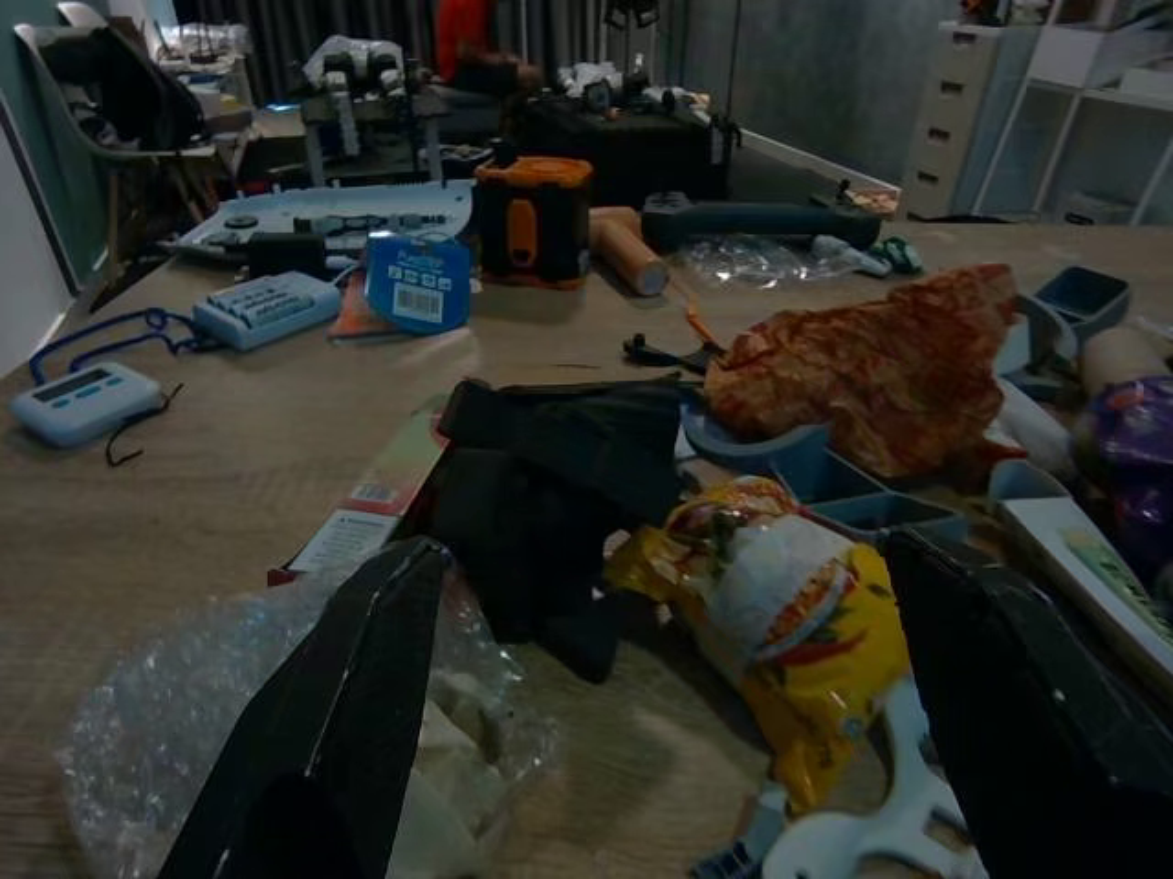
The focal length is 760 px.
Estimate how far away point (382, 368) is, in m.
0.476
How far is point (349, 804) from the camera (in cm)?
7.1
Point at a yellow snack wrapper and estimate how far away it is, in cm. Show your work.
Pixel: (789, 605)
Edge pixels: (689, 501), (870, 723)
Size in the image = sqrt((870 - 689)^2 + (723 - 501)^2) = 286 px
True size: about 9.3 cm
Depth = focal length * true size / size in the image = 760 * 9.3 / 286 = 24.7 cm
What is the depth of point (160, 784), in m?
0.210
